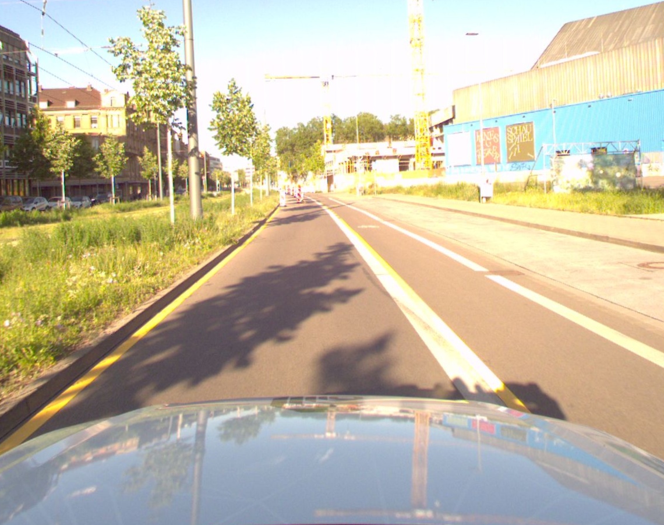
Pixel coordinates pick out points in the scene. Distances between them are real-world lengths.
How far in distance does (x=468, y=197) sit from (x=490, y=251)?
2022 cm

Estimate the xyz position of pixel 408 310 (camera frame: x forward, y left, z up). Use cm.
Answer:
(692, -88, -54)

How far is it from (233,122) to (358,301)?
1843 cm

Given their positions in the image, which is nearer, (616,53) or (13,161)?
(13,161)

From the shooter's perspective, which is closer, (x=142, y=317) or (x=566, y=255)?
(x=142, y=317)

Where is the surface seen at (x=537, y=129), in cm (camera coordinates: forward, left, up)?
(6313, -2300, 1485)

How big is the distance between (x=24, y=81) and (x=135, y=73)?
63.0m

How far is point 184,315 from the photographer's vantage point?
6.88 meters

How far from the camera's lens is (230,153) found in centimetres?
2525

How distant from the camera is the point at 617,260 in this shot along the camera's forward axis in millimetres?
10319

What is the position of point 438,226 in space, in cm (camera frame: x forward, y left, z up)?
(1908, -351, 123)

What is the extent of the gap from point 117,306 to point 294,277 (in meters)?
3.25

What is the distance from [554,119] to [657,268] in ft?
187

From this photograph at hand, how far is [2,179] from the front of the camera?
60.8 metres

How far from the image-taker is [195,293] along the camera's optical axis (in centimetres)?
810

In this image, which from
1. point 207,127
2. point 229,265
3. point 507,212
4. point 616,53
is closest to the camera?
point 229,265

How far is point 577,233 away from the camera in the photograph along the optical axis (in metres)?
14.5

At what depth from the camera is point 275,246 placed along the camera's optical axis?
14.2 metres

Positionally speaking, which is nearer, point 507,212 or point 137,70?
point 137,70

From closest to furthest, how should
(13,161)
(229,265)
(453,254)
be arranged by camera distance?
(229,265) → (453,254) → (13,161)

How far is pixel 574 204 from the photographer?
20255mm

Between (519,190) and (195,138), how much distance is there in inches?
772

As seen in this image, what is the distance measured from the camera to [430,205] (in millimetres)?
30949
